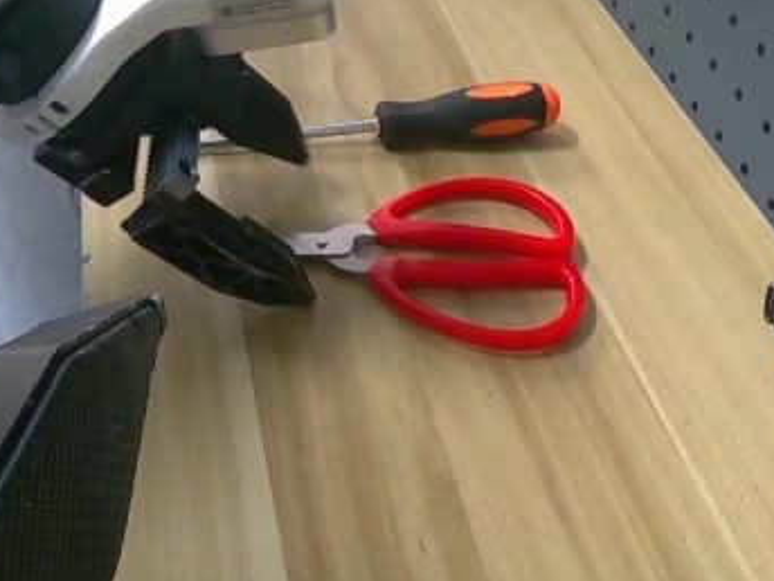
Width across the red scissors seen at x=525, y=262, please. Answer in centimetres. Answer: Probably around 9.3 centimetres.
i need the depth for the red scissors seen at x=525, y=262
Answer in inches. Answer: Around 13.5 inches.
